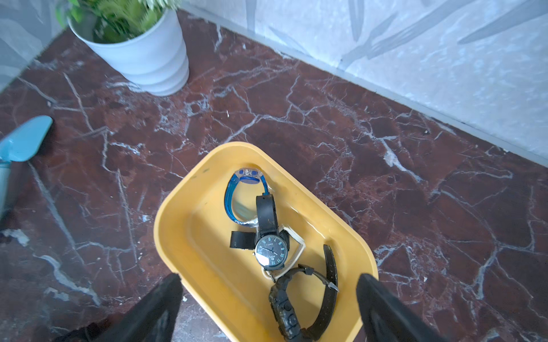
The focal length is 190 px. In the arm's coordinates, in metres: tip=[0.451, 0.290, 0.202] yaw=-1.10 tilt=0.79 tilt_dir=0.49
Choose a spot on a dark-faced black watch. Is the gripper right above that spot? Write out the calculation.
Dark-faced black watch: pixel (288, 317)
Spot straight below the gripper: (270, 258)
Gap right in the image ≈ 0.018 m
Gap up in the image ≈ -0.054 m
Image right, in the arm's axes = (cos(yaw), sin(yaw)) = (cos(-1.10), sin(-1.10)) = (0.454, -0.891)
Image up, in the arm's axes = (-sin(yaw), cos(yaw)) = (0.891, 0.454)
Move = gap right · image right + gap up · image up = 0.018 · (0.454, -0.891) + (-0.054) · (0.891, 0.454) = (-0.040, -0.041) m
Target = tip + move = (0.451, 0.290) + (-0.040, -0.041) = (0.411, 0.249) m
Distance to move = √((-0.040)² + (-0.041)²) = 0.057 m
Lined up (within 0.02 m)? 0.057 ≥ 0.02, so no
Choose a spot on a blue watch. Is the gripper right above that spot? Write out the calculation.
Blue watch: pixel (250, 176)
Spot straight below the gripper: (270, 258)
Gap right in the image ≈ -0.029 m
Gap up in the image ≈ 0.099 m
Image right, in the arm's axes = (cos(yaw), sin(yaw)) = (cos(-1.10), sin(-1.10)) = (0.454, -0.891)
Image up, in the arm's axes = (-sin(yaw), cos(yaw)) = (0.891, 0.454)
Move = gap right · image right + gap up · image up = -0.029 · (0.454, -0.891) + 0.099 · (0.891, 0.454) = (0.075, 0.071) m
Target = tip + move = (0.451, 0.290) + (0.075, 0.071) = (0.526, 0.361) m
Distance to move = √(0.075² + 0.071²) = 0.103 m
Lined up (within 0.02 m)? 0.103 ≥ 0.02, so no
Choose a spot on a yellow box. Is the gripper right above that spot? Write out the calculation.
Yellow box: pixel (225, 282)
Spot straight below the gripper: (270, 258)
Gap right in the image ≈ -0.061 m
Gap up in the image ≈ -0.030 m
Image right, in the arm's axes = (cos(yaw), sin(yaw)) = (cos(-1.10), sin(-1.10)) = (0.454, -0.891)
Image up, in the arm's axes = (-sin(yaw), cos(yaw)) = (0.891, 0.454)
Move = gap right · image right + gap up · image up = -0.061 · (0.454, -0.891) + (-0.030) · (0.891, 0.454) = (-0.054, 0.041) m
Target = tip + move = (0.451, 0.290) + (-0.054, 0.041) = (0.397, 0.331) m
Distance to move = √((-0.054)² + 0.041²) = 0.068 m
Lined up (within 0.02 m)? 0.068 ≥ 0.02, so no
